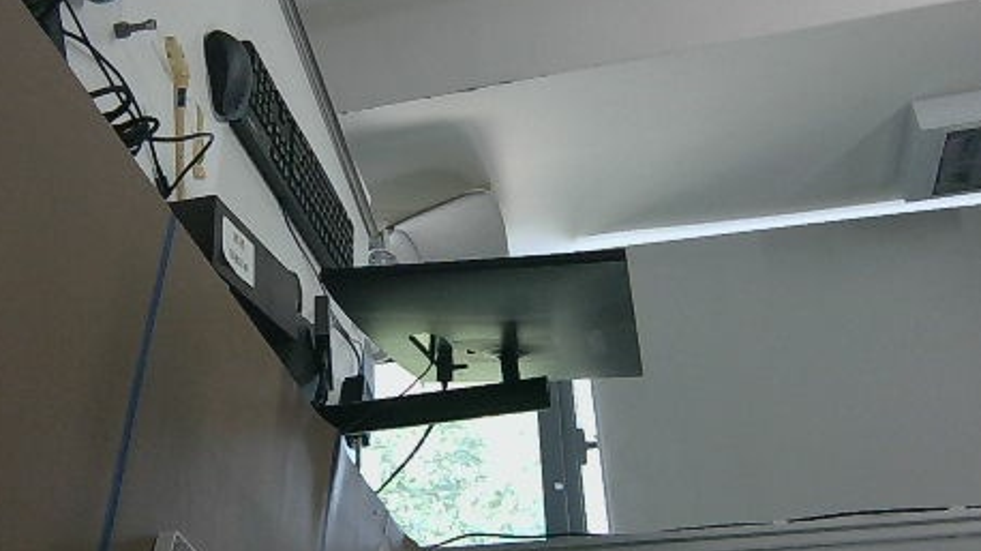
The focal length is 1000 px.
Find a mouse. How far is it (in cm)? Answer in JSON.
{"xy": [225, 56], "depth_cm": 118.7}
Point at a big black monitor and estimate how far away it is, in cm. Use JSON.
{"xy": [506, 324], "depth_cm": 115.9}
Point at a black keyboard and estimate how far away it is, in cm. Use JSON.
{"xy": [288, 164], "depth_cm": 136.5}
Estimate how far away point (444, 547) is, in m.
1.396
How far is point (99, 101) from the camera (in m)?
0.931
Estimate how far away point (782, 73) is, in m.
2.302
